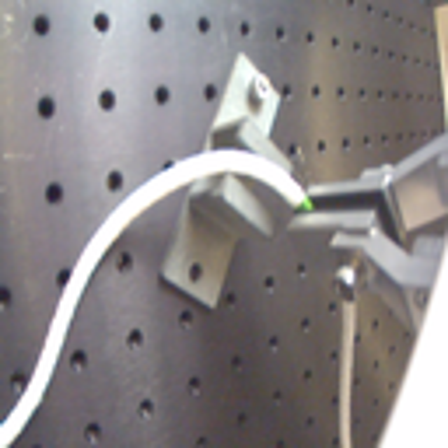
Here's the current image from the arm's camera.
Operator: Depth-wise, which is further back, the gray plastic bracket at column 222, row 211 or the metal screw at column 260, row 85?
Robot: My answer is the metal screw.
